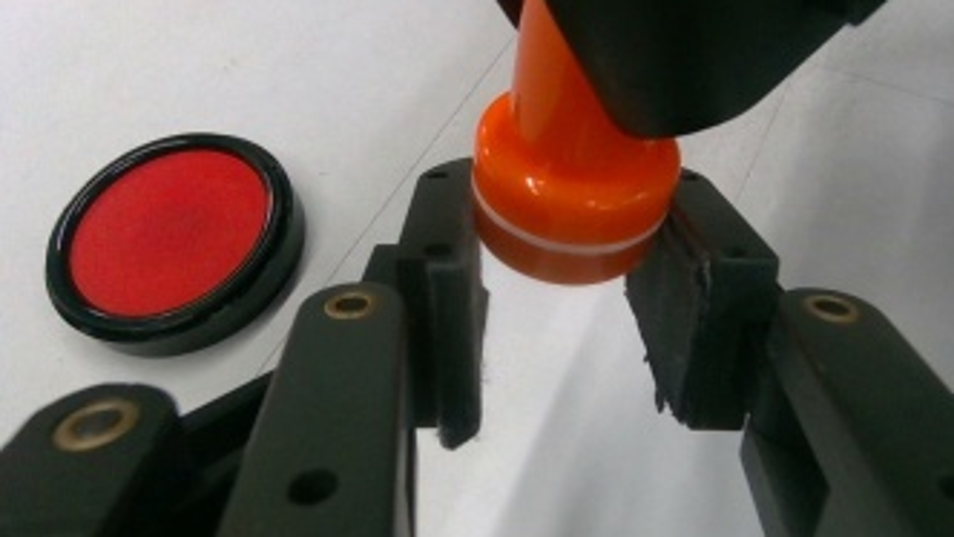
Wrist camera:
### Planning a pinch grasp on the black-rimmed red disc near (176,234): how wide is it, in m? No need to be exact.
0.07 m.

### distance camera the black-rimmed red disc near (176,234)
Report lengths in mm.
173 mm.

